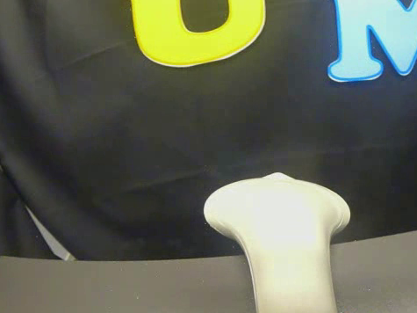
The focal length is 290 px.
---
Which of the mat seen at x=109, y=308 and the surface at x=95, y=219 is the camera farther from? the surface at x=95, y=219
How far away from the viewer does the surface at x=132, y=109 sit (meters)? 0.618 m
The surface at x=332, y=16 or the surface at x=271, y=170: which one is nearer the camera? the surface at x=332, y=16
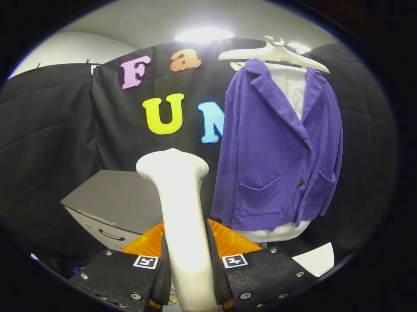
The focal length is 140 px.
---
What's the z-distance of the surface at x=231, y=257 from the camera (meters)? 0.065 m
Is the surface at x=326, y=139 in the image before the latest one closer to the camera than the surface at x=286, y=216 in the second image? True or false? false
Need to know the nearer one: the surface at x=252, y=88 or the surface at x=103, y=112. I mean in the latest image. the surface at x=252, y=88
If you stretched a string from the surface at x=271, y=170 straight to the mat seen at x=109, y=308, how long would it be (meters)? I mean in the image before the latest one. 0.507 m
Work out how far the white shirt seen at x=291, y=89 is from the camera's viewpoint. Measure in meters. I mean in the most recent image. 0.299 m
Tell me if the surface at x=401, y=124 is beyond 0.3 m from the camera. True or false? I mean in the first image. true
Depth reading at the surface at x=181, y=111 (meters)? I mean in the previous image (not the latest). 0.610 m
